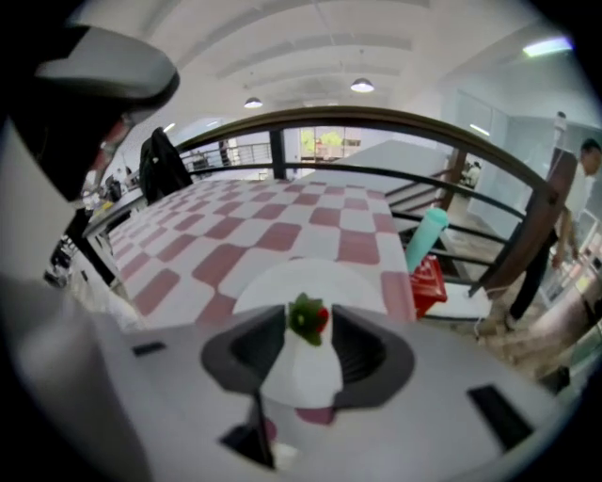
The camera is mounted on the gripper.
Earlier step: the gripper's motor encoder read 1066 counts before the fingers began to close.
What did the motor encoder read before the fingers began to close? 1066 counts
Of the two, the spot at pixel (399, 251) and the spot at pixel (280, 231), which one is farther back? The spot at pixel (280, 231)
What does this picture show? A fisheye view from a gripper shows its two dark fingers at a small green and red object over a white plate on a checked table, with railings and a person in the bright room beyond.
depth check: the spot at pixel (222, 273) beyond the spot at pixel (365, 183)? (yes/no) No
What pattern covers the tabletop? Pinkish-red and white checks
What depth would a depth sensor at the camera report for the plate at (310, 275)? 0.165 m
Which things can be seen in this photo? Gripper fingers, a small green and red object, a white plate, a checked tabletop, a teal bottle, a red object, railings, hanging lamps and a person.
